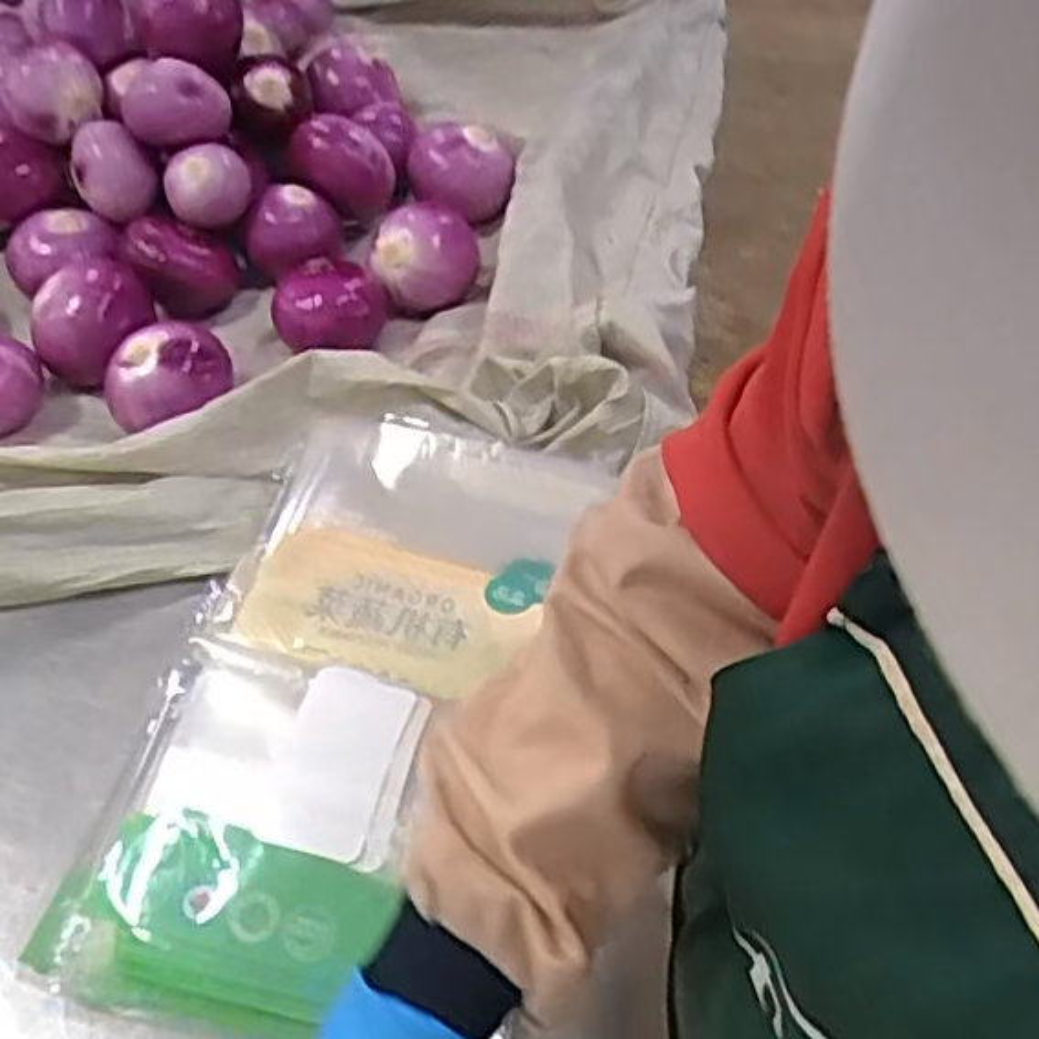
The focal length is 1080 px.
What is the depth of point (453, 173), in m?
0.901
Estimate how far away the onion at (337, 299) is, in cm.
79.9
